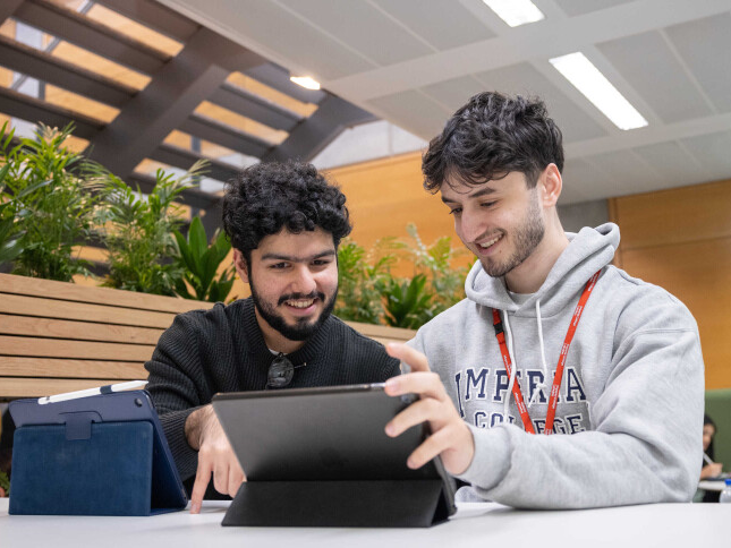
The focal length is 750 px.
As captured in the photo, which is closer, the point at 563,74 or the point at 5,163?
the point at 5,163

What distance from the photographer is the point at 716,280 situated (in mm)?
7060

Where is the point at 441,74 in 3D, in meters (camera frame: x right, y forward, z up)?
(0.49, 4.83, 1.30)

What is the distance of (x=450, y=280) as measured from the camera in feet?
16.9

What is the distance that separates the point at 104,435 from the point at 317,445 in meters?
0.39

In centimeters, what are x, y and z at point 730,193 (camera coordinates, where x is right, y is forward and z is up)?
(347, 707, 77)

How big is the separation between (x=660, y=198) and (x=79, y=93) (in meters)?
5.48

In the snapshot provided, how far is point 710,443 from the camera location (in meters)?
5.57

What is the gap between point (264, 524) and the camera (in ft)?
2.87

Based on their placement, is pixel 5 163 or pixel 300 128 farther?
pixel 300 128

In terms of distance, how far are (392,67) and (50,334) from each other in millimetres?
2928

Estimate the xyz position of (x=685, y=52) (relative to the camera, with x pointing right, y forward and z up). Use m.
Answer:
(1.95, 4.53, 1.35)

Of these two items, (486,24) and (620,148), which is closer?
(486,24)

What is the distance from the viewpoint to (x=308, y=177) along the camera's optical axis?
185cm

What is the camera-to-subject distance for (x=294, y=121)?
6508 mm

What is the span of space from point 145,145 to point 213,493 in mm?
3947

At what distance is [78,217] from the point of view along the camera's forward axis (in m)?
2.94

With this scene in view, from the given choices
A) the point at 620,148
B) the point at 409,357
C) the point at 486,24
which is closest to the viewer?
the point at 409,357

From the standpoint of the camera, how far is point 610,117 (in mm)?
5534

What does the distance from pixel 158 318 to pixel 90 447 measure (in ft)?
6.48

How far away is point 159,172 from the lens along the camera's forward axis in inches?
132

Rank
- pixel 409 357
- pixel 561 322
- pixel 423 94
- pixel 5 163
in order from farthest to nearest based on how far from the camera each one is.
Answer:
pixel 423 94 → pixel 5 163 → pixel 561 322 → pixel 409 357

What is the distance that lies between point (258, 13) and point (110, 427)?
137 inches
